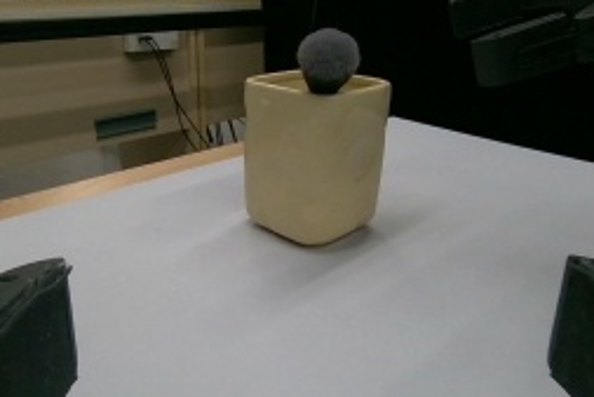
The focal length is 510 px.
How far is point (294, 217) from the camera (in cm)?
35.7
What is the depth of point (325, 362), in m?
0.26
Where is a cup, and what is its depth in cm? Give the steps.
Position in the image: (315, 160)
Endpoints: (318, 95), (318, 243)
Span in pixels = 243 − 95 = 148 px
Real span ≈ 10.2 cm
Depth = focal length × real span / span in pixels = 510 × 10.2 / 148 = 35.1 cm
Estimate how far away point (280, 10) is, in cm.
141.8
